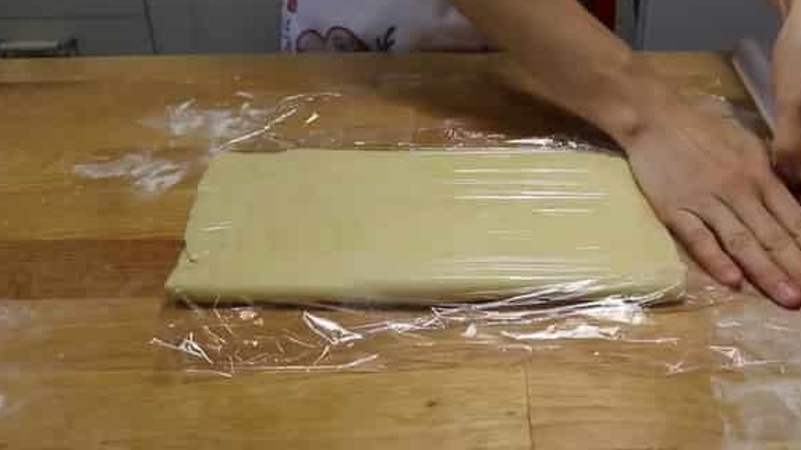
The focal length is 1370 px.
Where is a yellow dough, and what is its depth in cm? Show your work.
Location: (421, 229)
Edge pixels: (187, 229), (667, 233)
Size in pixels = √((667 − 187)² + (233 − 229)²) = 480 px
Real size ≈ 23.5 cm
Distance = focal length × real size / size in pixels = 1370 × 23.5 / 480 = 67.1 cm
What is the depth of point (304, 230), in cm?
66.5
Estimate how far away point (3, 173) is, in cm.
73.0
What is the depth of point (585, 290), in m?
0.644
